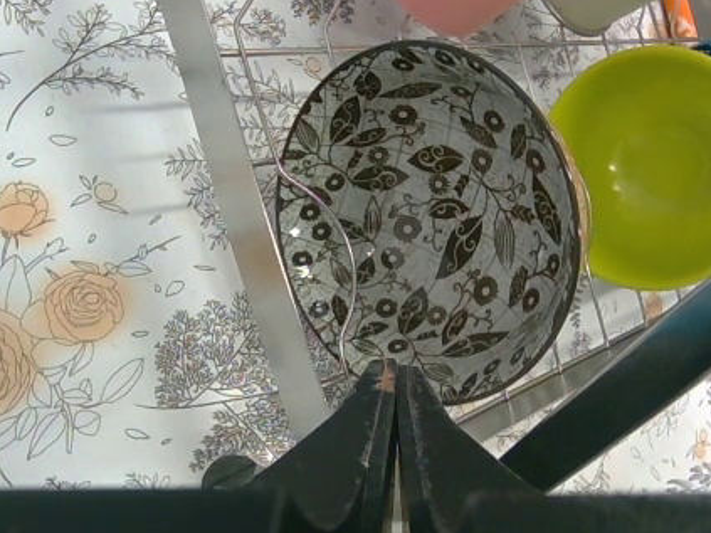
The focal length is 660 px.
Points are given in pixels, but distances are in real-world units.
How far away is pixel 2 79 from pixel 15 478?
0.458 feet

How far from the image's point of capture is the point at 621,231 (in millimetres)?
330

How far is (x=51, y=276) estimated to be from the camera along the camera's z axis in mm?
242

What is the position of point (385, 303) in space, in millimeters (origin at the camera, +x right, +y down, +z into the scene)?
(12, 15, 260)

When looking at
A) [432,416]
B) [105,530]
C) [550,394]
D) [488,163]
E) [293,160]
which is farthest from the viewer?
[550,394]

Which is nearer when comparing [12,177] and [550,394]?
[12,177]

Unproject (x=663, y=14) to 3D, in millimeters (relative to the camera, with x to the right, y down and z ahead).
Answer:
(238, -195, 500)

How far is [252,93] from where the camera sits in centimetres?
29.7

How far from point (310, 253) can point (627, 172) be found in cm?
17.8

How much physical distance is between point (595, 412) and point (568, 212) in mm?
132

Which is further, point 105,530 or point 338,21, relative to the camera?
point 338,21

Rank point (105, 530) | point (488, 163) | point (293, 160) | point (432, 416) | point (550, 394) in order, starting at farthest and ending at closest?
1. point (550, 394)
2. point (293, 160)
3. point (488, 163)
4. point (432, 416)
5. point (105, 530)

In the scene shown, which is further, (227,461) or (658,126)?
(658,126)

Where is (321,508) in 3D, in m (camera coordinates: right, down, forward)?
(-0.004, 0.026, 0.070)

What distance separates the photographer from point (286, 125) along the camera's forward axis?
0.305 m

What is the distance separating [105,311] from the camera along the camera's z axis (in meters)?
0.249

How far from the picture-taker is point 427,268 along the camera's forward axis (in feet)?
0.847

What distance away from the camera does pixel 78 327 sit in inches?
9.58

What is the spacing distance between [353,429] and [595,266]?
25.6 centimetres

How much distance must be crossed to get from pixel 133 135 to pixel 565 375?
255 millimetres

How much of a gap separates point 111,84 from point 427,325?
0.154m

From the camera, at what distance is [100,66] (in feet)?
0.869

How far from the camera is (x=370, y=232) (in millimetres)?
263
